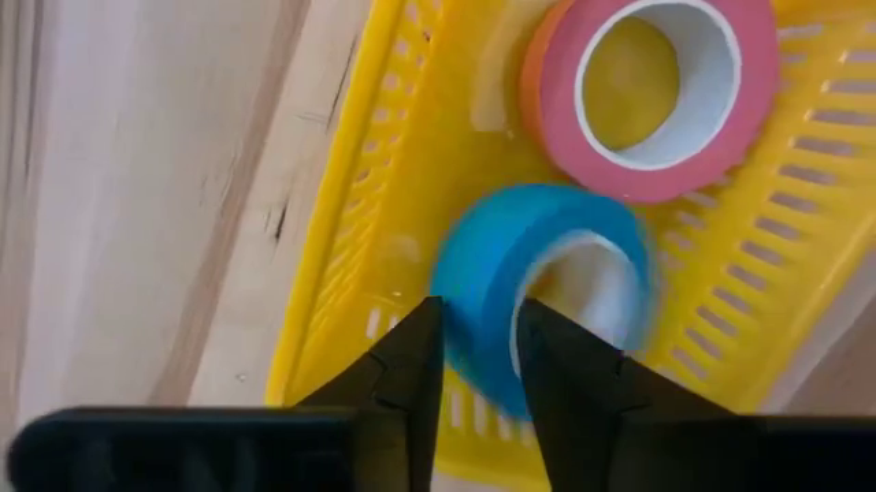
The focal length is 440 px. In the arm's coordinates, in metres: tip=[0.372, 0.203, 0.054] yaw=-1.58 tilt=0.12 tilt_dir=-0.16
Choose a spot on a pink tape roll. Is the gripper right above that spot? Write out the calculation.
Pink tape roll: at (657, 89)
Spot straight below the gripper: (482, 327)
Error right in the image ≈ 0.055 m
Error up in the image ≈ 0.061 m
Image right, in the arm's axes = (cos(yaw), sin(yaw)) = (cos(-1.58), sin(-1.58)) = (-0.009, -1.000)
Image up, in the arm's axes = (-sin(yaw), cos(yaw)) = (1.000, -0.009)
Move = error right × image right + error up × image up = 0.055 × (-0.009, -1.000) + 0.061 × (1.000, -0.009) = (0.061, -0.056) m
New position = tip + move = (0.372, 0.203) + (0.061, -0.056) = (0.433, 0.147) m
Length of the move = √(0.061² + (-0.056)²) = 0.083 m
Lined up (within 0.02 m)? 0.083 ≥ 0.02, so no
